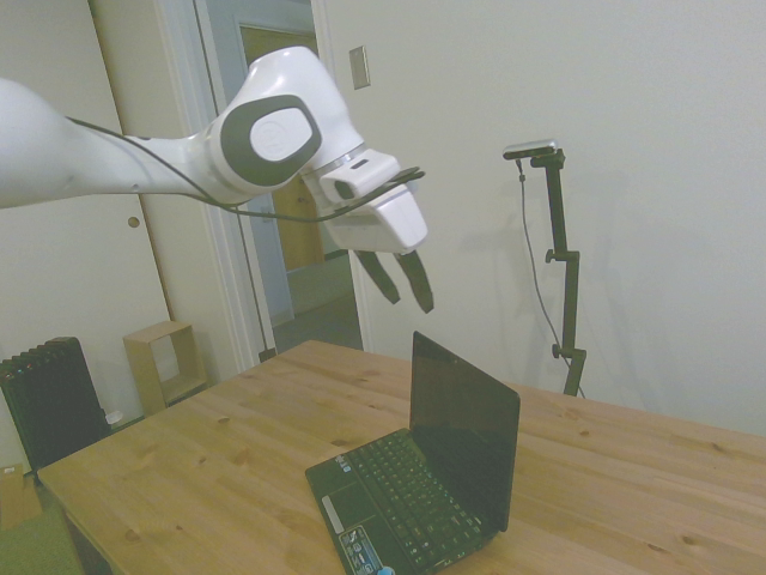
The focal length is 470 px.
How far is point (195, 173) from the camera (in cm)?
54.2
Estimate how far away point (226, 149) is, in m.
0.47
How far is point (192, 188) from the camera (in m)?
0.56
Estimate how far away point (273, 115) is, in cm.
47.5
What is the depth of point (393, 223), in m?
0.52
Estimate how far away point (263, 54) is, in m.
0.51
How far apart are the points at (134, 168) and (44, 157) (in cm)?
13.4
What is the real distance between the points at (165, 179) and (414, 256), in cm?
30.0
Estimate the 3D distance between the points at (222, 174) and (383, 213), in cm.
17.5
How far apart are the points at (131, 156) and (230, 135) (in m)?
0.13
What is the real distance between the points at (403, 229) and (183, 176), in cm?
26.2
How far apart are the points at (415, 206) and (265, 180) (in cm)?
16.6
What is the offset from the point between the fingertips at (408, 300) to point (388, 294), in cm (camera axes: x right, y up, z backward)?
-2.8, 0.8, -2.9
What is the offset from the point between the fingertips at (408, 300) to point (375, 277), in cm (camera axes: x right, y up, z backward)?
-4.7, 3.2, -1.6
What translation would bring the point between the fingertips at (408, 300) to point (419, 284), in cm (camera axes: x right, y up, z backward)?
1.0, 2.1, 5.8
